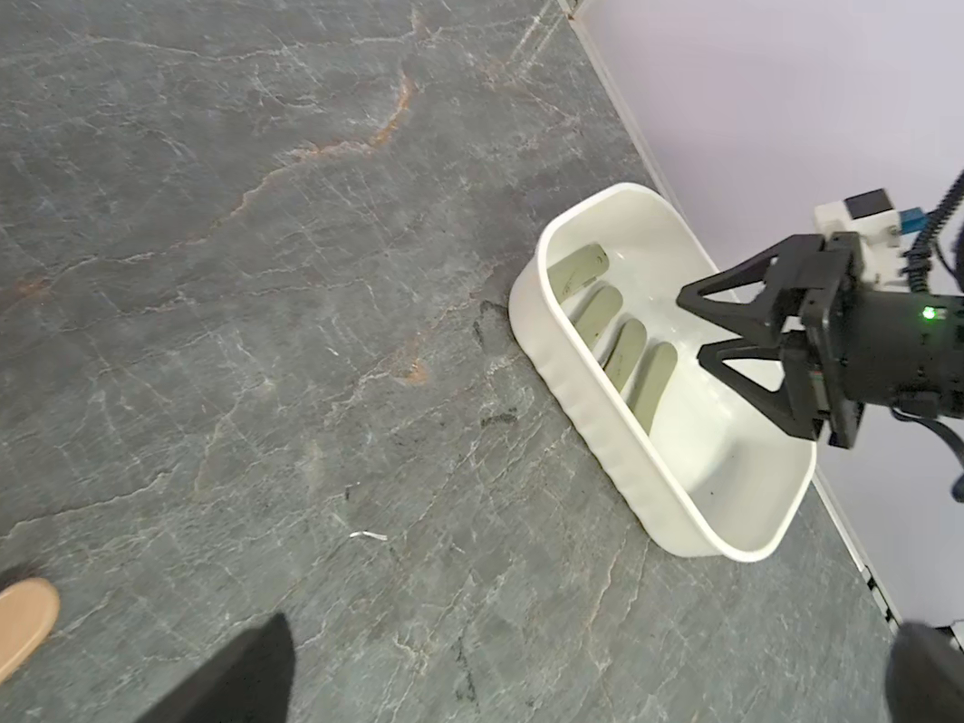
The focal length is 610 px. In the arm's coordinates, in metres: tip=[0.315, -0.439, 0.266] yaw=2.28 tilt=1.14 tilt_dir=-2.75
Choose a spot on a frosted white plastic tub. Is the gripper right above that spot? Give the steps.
Frosted white plastic tub: pixel (710, 480)
Spot straight below the gripper: (255, 709)
Offset right in the picture ≈ 0.289 m
Offset up in the picture ≈ 0.146 m
Picture right, in the arm's axes = (cos(yaw), sin(yaw)) = (cos(2.28), sin(2.28)) = (-0.651, 0.759)
Picture up, in the arm's axes = (-sin(yaw), cos(yaw)) = (-0.759, -0.651)
Move = offset right × picture right + offset up × picture up = 0.289 × (-0.651, 0.759) + 0.146 × (-0.759, -0.651) = (-0.299, 0.124) m
Goal = tip + move = (0.315, -0.439) + (-0.299, 0.124) = (0.016, -0.315) m
Length of the move = √((-0.299)² + 0.124²) = 0.324 m
Lined up (within 0.02 m)? 0.324 ≥ 0.02, so no
